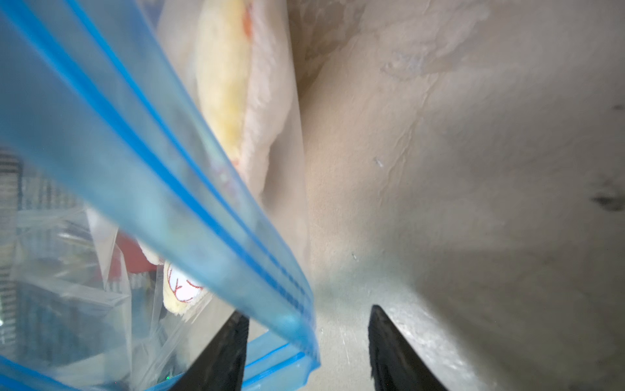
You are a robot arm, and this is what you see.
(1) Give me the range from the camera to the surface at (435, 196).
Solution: About 10.2 cm from the camera.
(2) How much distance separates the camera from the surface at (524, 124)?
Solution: 8.1 cm or so.
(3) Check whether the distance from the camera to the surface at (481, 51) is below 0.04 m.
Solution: no
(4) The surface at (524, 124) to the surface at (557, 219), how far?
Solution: It comes to 3.3 cm.
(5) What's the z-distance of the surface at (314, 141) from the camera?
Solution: Approximately 15.8 cm.
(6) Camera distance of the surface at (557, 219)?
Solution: About 7.5 cm.
